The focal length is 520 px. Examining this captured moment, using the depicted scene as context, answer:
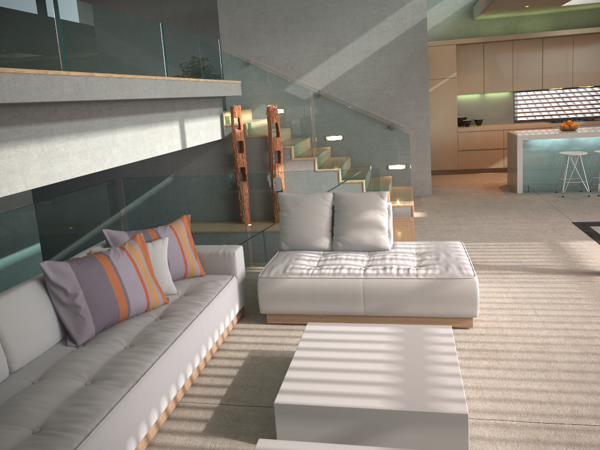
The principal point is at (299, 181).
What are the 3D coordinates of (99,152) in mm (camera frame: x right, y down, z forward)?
(-1668, -241, 4316)

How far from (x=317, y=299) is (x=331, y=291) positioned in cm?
12

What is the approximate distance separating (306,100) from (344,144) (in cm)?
80

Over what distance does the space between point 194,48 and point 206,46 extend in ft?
1.28

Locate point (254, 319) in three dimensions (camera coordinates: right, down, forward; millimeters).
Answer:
(-357, 1081, 4071)

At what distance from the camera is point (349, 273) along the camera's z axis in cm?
377

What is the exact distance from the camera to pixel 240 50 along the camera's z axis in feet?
27.9

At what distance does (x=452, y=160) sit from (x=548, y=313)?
6.55m

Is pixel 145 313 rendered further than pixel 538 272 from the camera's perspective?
No

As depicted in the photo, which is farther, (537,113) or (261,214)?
(537,113)

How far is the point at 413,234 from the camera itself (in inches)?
243

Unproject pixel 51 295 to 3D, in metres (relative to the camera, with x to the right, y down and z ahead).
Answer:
(-1.44, 0.66, 3.00)

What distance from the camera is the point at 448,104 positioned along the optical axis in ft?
32.6

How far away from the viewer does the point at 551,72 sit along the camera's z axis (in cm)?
971

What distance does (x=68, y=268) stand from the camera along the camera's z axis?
3.00 m

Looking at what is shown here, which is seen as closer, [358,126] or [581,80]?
[358,126]

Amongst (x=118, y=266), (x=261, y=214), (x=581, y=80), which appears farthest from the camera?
(x=581, y=80)

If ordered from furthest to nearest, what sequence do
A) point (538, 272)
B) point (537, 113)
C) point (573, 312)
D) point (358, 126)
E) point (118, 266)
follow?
1. point (537, 113)
2. point (358, 126)
3. point (538, 272)
4. point (573, 312)
5. point (118, 266)

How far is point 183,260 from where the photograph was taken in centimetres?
382

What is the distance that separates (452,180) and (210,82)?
5.34 meters

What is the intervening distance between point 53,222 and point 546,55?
893 cm

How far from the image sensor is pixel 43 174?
3636 mm

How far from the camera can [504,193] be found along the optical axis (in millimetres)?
8114
